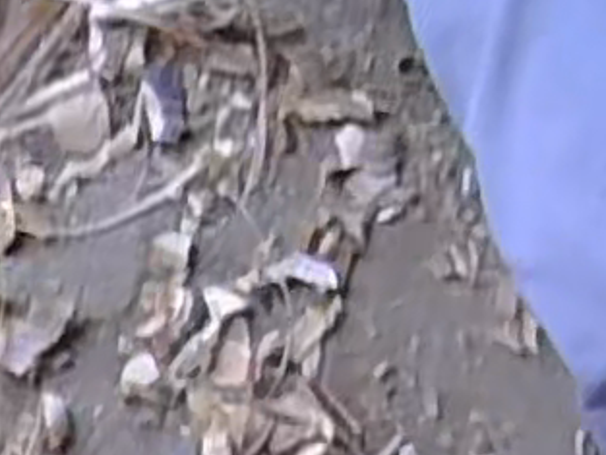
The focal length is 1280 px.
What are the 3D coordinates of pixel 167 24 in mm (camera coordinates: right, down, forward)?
(-58, -87, 546)

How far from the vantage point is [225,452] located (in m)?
0.542

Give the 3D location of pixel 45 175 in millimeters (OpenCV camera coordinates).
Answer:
(-110, -22, 537)

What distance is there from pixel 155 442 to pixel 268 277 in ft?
0.278

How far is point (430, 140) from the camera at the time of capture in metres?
0.577

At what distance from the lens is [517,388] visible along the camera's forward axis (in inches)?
22.66

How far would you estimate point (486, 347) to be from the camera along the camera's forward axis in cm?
57.7

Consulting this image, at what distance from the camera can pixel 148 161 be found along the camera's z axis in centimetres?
54.7

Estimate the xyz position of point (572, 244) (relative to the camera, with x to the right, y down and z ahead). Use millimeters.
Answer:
(88, 5, 440)

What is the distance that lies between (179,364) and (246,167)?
9.0cm

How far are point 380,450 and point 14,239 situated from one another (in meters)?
0.180

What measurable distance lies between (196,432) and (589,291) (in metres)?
0.188

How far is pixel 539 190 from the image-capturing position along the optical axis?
1.478ft

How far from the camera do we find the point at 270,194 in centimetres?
56.0

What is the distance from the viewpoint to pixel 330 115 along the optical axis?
566mm

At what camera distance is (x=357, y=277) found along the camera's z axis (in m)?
0.570

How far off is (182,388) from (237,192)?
8.7 centimetres
